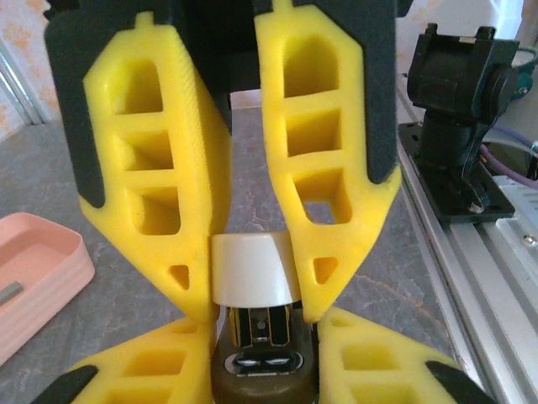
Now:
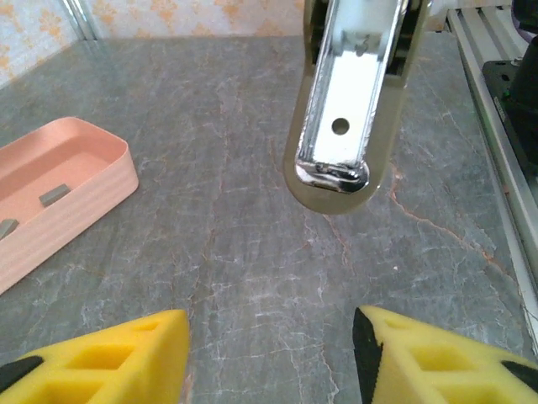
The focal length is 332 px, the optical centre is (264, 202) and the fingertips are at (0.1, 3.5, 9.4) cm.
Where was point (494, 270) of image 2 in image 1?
[425, 316]
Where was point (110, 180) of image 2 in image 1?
[66, 274]
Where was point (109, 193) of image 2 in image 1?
[67, 285]
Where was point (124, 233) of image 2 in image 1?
[83, 326]
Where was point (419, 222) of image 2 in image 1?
[359, 279]
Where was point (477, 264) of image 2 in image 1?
[411, 313]
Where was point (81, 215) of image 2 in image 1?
[38, 312]
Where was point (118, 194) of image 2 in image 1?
[75, 285]
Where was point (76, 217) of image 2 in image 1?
[32, 316]
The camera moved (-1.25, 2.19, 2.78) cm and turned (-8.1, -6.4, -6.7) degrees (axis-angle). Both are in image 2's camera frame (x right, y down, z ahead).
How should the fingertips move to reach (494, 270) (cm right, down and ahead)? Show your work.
Match in image 1: (425, 316)
Lens distortion: small
With the camera's turn undone = (425, 316) rotated by (8.1, 6.4, 6.7) degrees = (453, 291)
Shift in x = 453 − 494 = -41 px
Pixels from centre = 453 − 264 = 189 px
Depth = (focal length × move right − pixels from centre × move ahead) / shift = (332 × (-1.25) − 189 × 2.78) / (-41) = (-415 − 525.42) / (-41) = -940.42 / (-41) = 22.9 cm
Right of the camera ≈ 16.1 cm
Down from the camera ≈ 4.7 cm
From the fingertips = (right, down, depth) − fingertips = (16.1, 4.7, 22.9) − (0.1, 3.5, 9.4) = (16.0, 1.2, 13.5) cm
Between the fingers? no
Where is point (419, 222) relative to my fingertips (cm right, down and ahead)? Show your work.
Match in image 1: (359, 279)
Lens distortion: small
With the camera's turn undone = (359, 279) rotated by (8.1, 6.4, 6.7) degrees = (390, 246)
Shift in x = 390 − 419 = -29 px
Pixels from centre = 390 − 264 = 126 px
Depth = (focal length × move right − pixels from centre × move ahead) / shift = (332 × (-1.25) − 126 × 2.78) / (-29) = (-415 − 350.28) / (-29) = -765.28 / (-29) = 26.4 cm
Right of the camera = (x − centre x) × depth / focal length = (419 − 264) × 26.4 / 332 = 12.3 cm
Down from the camera = (y − centre y) × depth / focal length = (222 − 202) × 26.4 / 332 = 1.6 cm
From the fingertips = (right, down, depth) − fingertips = (12.3, 1.6, 26.4) − (0.1, 3.5, 9.4) = (12.2, -1.9, 17.0) cm
Between the fingers? no
